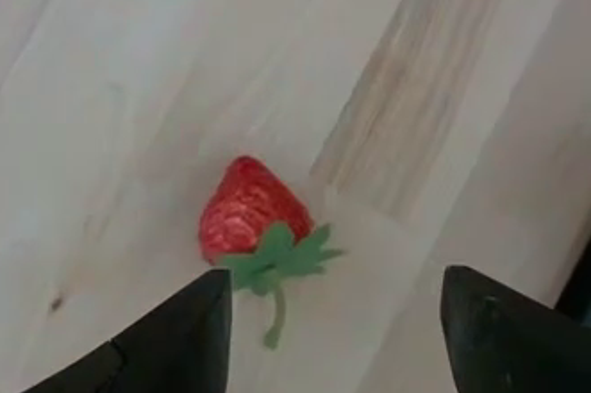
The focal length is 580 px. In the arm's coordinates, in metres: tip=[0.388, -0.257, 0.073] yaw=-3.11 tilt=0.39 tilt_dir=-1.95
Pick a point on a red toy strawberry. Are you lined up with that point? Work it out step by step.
Red toy strawberry: at (259, 240)
Where the gripper would land: (287, 271)
Gap right in the picture ≈ -0.008 m
Gap up in the picture ≈ 0.008 m
Picture right, in the arm's axes = (cos(yaw), sin(yaw)) = (cos(-3.11), sin(-3.11)) = (-1.000, -0.032)
Picture up, in the arm's axes = (-sin(yaw), cos(yaw)) = (0.032, -1.000)
Move = gap right * picture right + gap up * picture up = -0.008 * (-1.000, -0.032) + 0.008 * (0.032, -1.000) = (0.008, -0.008) m
Target = tip + move = (0.388, -0.257) + (0.008, -0.008) = (0.396, -0.265) m
Distance to move = sqrt(0.008^2 + (-0.008)^2) = 0.011 m
Lined up (within 0.02 m)? 0.011 < 0.02, so yes
